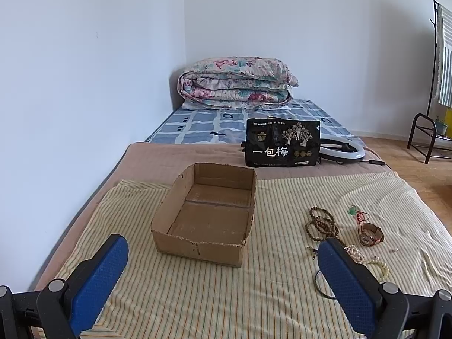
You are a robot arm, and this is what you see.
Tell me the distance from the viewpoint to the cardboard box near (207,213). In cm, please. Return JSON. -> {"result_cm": 50.4}
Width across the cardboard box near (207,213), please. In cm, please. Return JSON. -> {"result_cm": 19.3}
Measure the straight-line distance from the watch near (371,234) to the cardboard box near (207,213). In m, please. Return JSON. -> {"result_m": 0.380}
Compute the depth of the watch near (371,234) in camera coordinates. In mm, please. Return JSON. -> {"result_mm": 425}
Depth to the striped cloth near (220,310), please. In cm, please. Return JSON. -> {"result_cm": 30.8}
